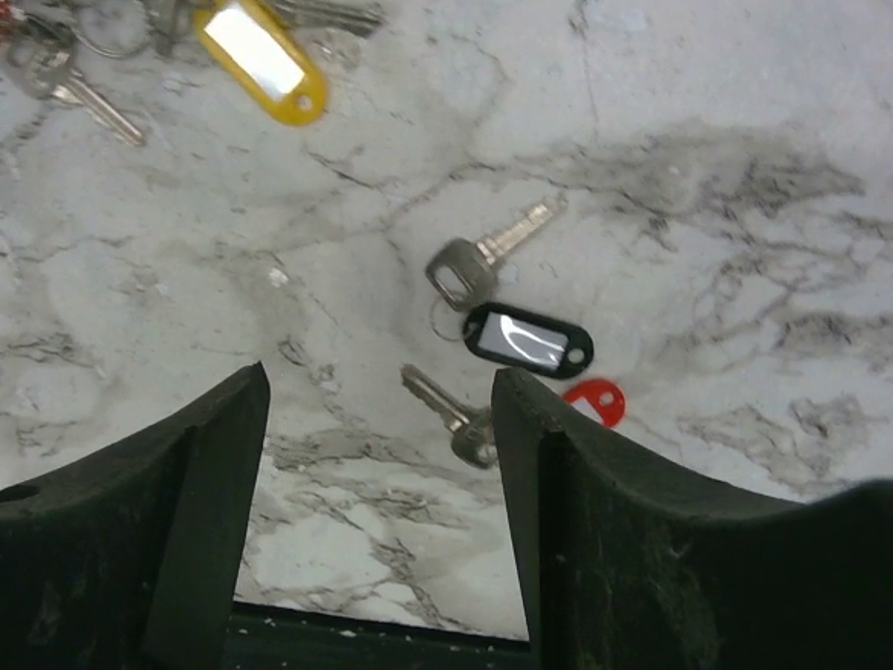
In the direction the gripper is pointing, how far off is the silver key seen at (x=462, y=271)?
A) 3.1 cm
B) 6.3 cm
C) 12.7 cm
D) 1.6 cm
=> B
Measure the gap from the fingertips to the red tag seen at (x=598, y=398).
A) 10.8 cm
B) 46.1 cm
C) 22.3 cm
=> A
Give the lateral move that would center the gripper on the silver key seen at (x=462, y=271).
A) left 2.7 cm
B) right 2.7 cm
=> B
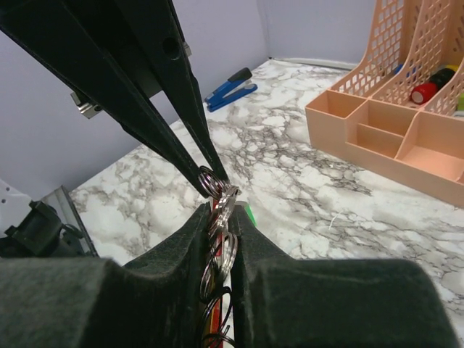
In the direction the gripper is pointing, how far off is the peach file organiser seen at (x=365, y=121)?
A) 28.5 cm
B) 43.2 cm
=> A
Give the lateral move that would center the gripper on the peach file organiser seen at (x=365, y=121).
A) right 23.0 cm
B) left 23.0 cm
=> A
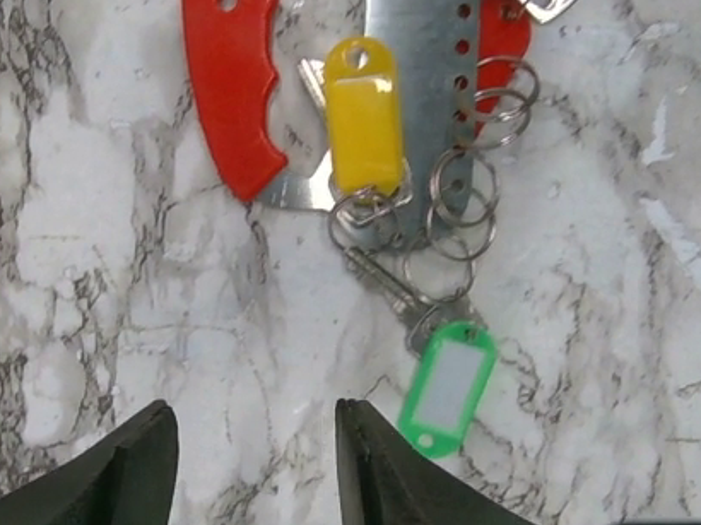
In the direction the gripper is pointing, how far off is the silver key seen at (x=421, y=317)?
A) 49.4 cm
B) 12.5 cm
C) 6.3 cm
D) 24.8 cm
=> C
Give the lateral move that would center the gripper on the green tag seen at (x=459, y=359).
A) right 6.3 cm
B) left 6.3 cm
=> A
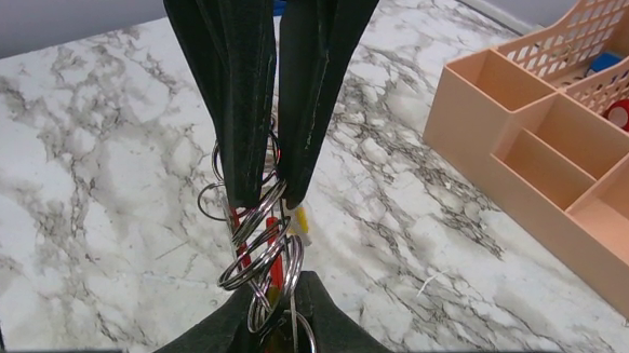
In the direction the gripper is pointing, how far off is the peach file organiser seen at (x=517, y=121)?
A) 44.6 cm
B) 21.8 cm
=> B
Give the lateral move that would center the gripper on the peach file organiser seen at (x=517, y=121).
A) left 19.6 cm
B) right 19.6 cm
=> B
